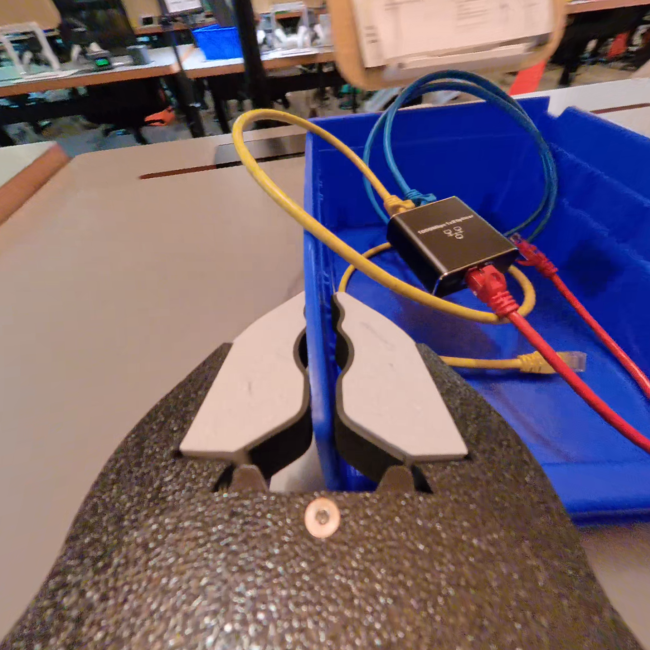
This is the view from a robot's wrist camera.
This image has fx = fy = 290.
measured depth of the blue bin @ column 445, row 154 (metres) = 0.270
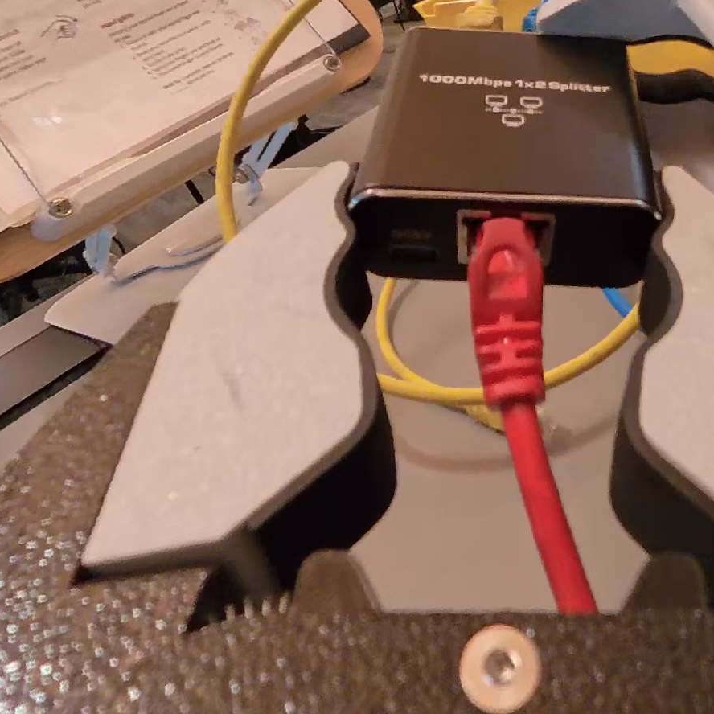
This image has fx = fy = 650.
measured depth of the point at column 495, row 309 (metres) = 0.103
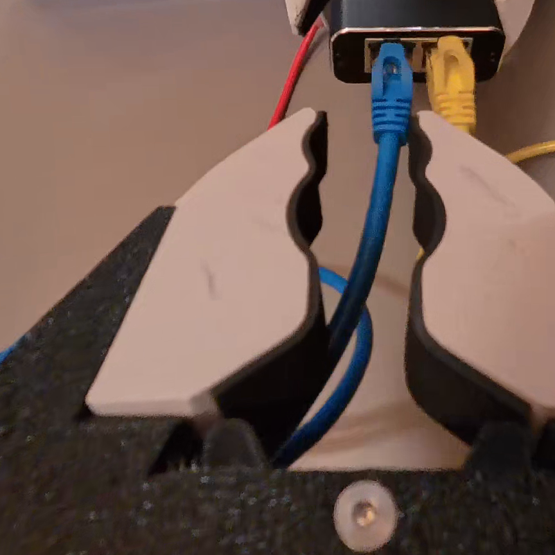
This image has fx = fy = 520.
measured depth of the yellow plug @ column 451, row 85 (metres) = 0.132
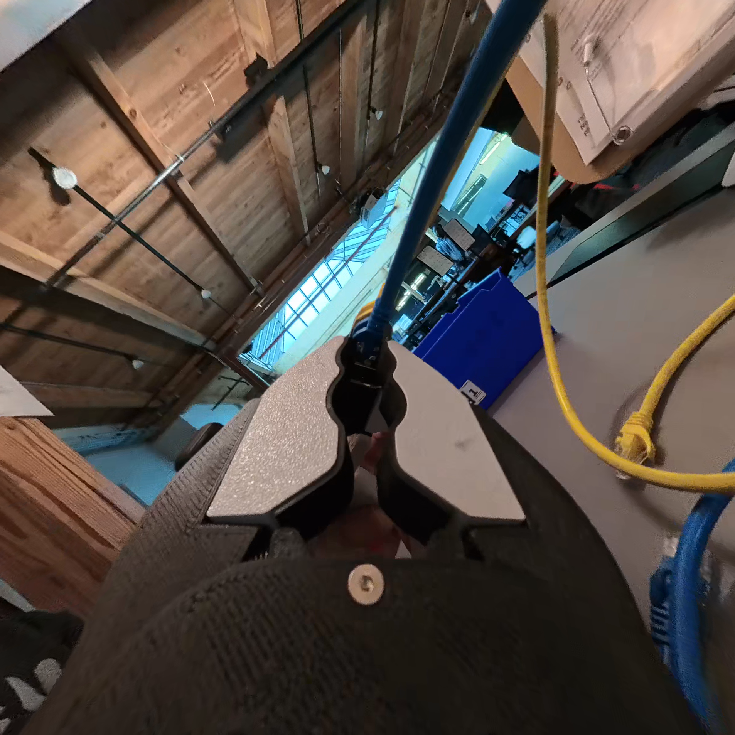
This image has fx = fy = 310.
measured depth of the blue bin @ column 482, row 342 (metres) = 0.373
